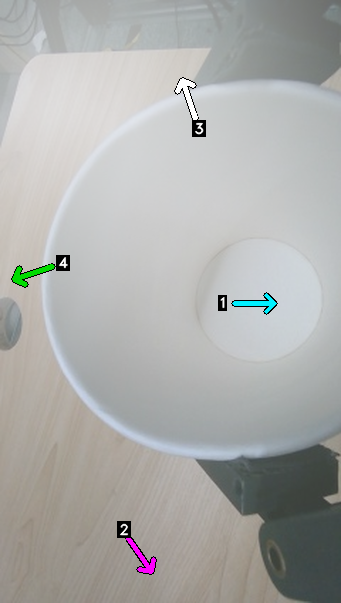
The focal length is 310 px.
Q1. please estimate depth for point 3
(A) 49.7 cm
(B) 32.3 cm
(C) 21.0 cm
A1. (C) 21.0 cm

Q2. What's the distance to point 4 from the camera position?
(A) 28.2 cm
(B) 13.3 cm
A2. (A) 28.2 cm

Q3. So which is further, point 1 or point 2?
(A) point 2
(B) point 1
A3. (A) point 2

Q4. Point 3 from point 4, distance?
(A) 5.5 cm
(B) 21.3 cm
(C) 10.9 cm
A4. (B) 21.3 cm

